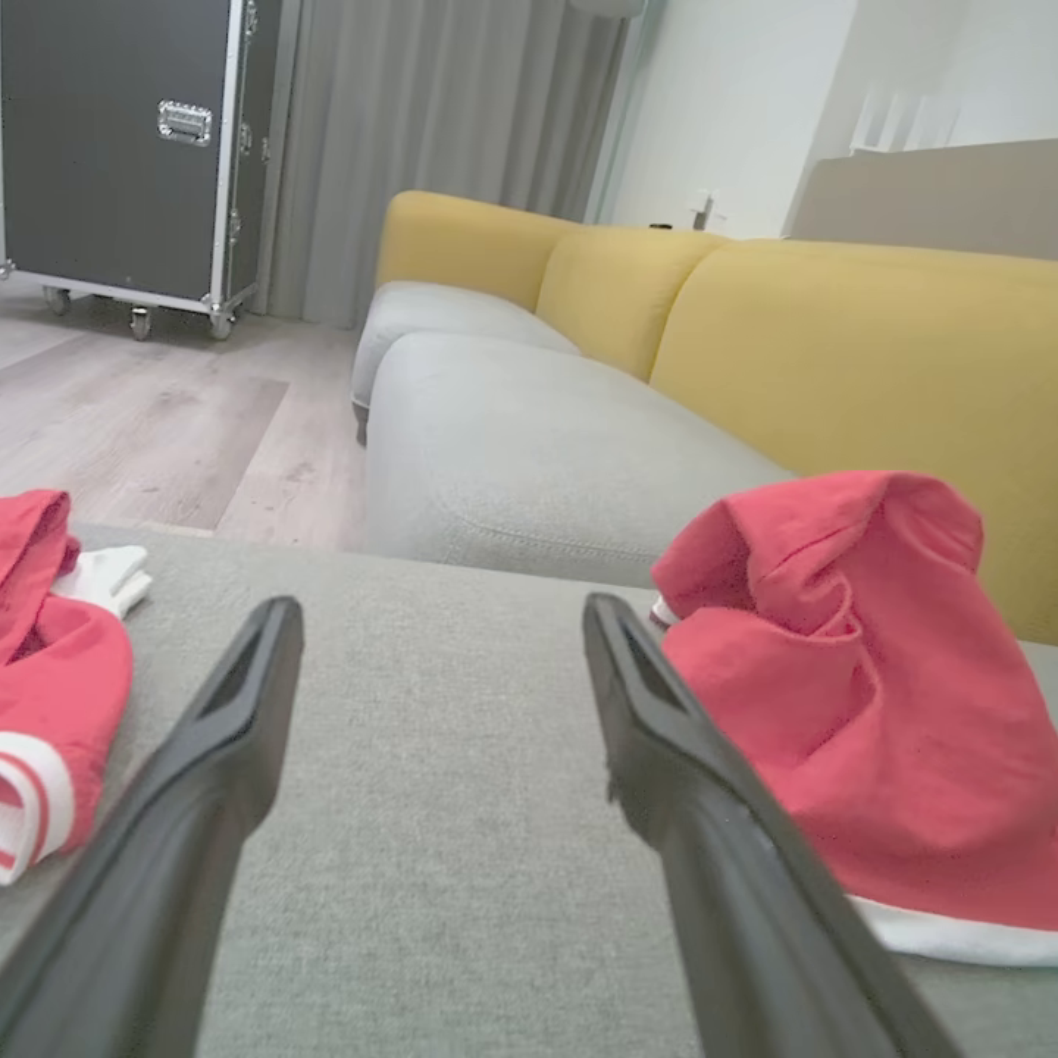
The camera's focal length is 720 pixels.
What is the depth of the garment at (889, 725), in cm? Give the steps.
Physical size ≈ 17.9 cm
Edges: (774, 485), (1005, 964)
Apparent size = √((1005 − 774)² + (964 − 485)²) = 532 px
Distance = focal length × physical size / apparent size = 720 × 17.9 / 532 = 24.2 cm
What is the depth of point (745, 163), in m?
1.981
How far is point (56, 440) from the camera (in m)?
1.512
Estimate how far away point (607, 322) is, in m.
1.921
